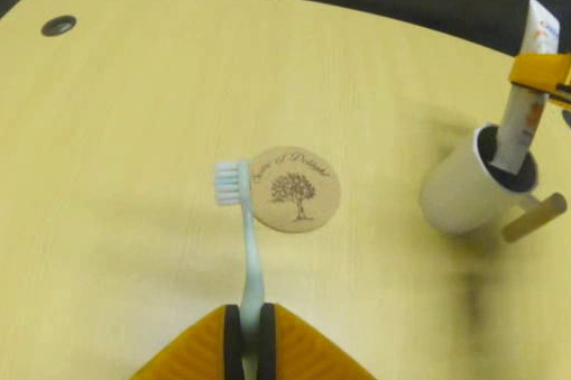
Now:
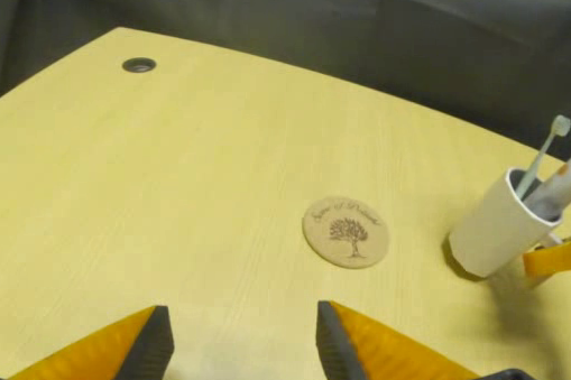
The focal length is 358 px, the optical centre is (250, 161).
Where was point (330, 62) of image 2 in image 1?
out of view
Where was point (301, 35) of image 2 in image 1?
out of view
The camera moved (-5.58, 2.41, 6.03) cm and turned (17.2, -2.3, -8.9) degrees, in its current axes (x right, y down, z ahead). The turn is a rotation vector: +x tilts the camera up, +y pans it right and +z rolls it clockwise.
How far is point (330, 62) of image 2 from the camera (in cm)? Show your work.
Same point in image 1: out of view, so can't triangulate
Depth ≈ 76.7 cm
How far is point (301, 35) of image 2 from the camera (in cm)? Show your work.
Same point in image 1: out of view, so can't triangulate
Depth ≈ 74.5 cm
